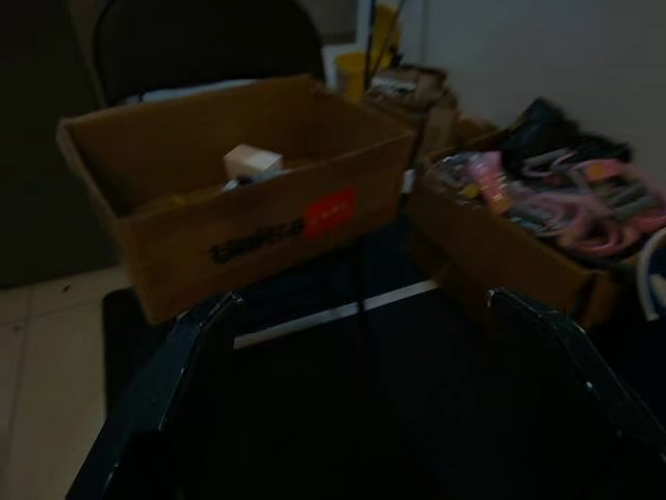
[request] Which is nearer in depth, the spot at (560, 159) or the spot at (583, 260)?
[reply] spot at (583, 260)
[request] How far from the spot at (587, 322) is the spot at (334, 120) (centimeters)? Just the number.
[reply] 65.8
[request] ok so the spot at (609, 396) and the spot at (551, 270), which one is further away from the camera in this shot
[reply] spot at (551, 270)
[request] What distance is there between the spot at (560, 159) and the spot at (609, 396) (centimeters)? Just the number.
[reply] 106.7
[request] What depth does the camera see the spot at (80, 82) at (centimeters)? Just the number.
[reply] 94.3
[request] What's the camera's distance to the spot at (334, 120) (centimeters)? Just the number.
[reply] 83.5
